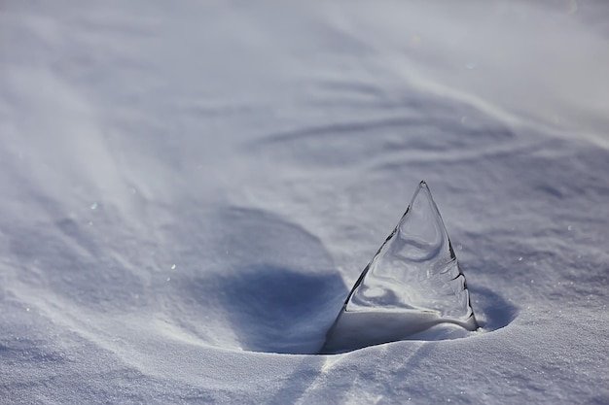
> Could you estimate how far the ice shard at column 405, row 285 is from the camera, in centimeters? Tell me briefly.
The ice shard at column 405, row 285 sits 74.4 centimeters from the camera.
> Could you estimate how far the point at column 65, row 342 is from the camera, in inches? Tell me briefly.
The z-distance from the camera to the point at column 65, row 342 is 28.8 inches.
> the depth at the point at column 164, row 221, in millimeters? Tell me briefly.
Measured from the camera, the point at column 164, row 221 is 936 millimeters away.
